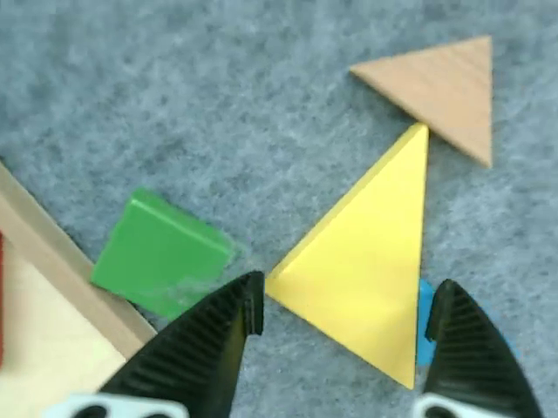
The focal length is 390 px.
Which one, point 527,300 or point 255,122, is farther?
point 527,300

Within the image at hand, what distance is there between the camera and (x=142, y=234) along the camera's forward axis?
0.382 feet

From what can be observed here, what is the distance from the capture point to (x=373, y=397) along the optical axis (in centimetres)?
15.1

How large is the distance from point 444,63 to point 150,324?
0.12m

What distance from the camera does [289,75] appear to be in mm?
106

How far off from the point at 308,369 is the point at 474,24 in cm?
12.3

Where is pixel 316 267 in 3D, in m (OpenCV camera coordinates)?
(0.008, 0.018, 0.118)

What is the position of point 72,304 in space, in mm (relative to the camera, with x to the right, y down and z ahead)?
(-71, 31, 129)

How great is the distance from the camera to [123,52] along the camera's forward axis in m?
0.10

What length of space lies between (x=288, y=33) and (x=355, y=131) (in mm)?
31

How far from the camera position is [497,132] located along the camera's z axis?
10.9cm

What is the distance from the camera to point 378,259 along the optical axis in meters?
0.12

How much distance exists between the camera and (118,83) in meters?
0.11

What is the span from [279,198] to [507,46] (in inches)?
2.85

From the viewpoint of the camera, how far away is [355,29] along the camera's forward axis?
0.10m

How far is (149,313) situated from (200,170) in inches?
2.29

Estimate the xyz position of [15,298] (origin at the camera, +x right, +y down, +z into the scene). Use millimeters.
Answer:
(-95, 31, 137)

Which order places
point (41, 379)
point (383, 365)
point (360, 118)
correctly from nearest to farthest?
point (360, 118), point (383, 365), point (41, 379)

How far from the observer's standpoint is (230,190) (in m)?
0.12

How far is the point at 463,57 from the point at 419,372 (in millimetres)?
108

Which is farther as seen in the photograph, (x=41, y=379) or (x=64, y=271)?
(x=41, y=379)

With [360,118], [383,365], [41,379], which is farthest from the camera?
[41,379]

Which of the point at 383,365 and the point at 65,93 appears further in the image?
the point at 383,365
